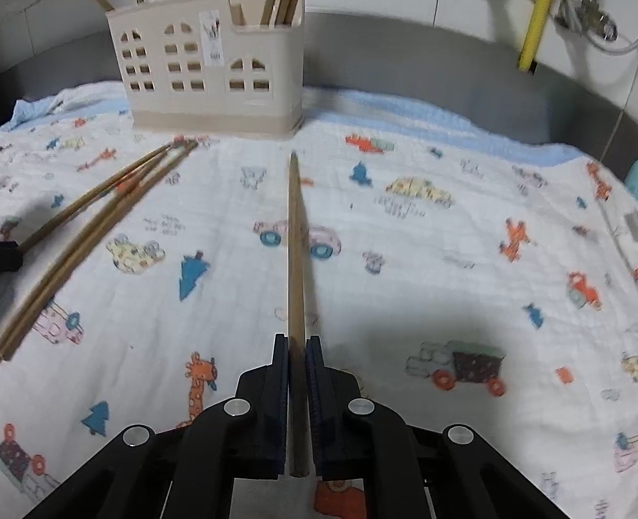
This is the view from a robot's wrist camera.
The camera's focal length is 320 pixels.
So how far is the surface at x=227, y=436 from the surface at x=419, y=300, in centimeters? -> That's roughly 13.6 cm.
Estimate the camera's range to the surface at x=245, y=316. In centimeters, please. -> It's roughly 16.3 cm from the lens.
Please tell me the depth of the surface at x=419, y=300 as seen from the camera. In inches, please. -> 6.9 in.
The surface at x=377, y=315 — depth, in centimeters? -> Its depth is about 16.9 cm.
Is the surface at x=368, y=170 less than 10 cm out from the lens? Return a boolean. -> false
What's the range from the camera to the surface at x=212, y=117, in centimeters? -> Looks like 27.5 cm.
